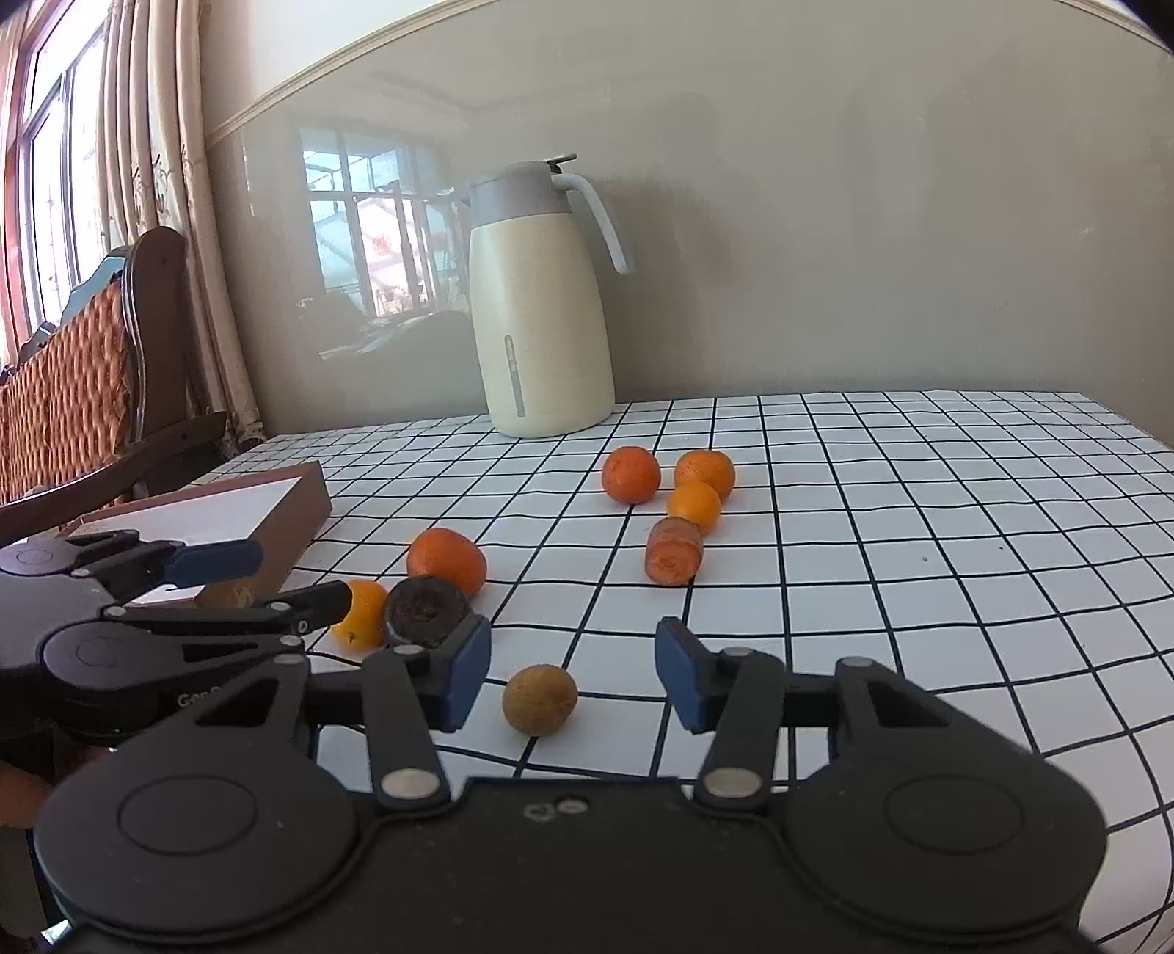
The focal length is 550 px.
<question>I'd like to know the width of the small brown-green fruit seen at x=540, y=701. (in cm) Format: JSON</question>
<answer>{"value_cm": 2.6}</answer>
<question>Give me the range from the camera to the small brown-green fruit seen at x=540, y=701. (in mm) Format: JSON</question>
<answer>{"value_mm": 182}</answer>
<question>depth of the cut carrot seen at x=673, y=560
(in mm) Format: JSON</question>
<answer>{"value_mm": 260}</answer>
